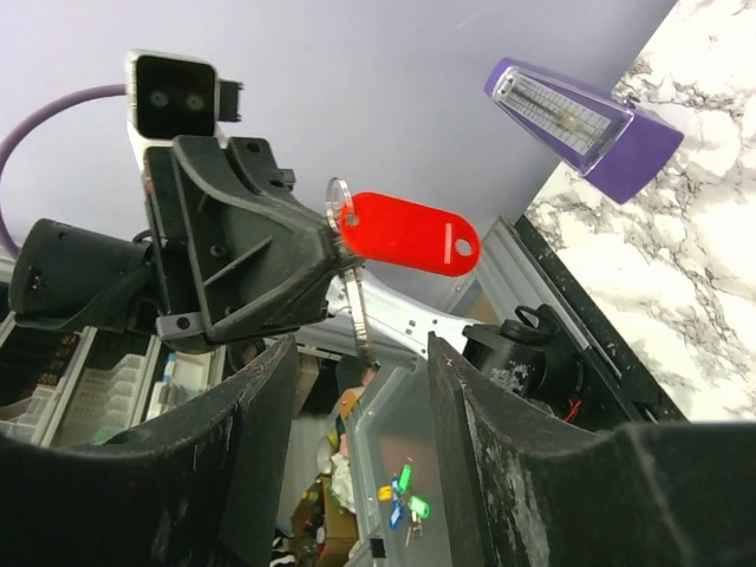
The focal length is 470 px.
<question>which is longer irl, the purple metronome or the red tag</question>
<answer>The purple metronome</answer>
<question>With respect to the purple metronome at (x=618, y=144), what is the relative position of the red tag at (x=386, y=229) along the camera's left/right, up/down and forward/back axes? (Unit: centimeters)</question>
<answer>24.5 cm left, 13.1 cm down, 34.3 cm back</answer>
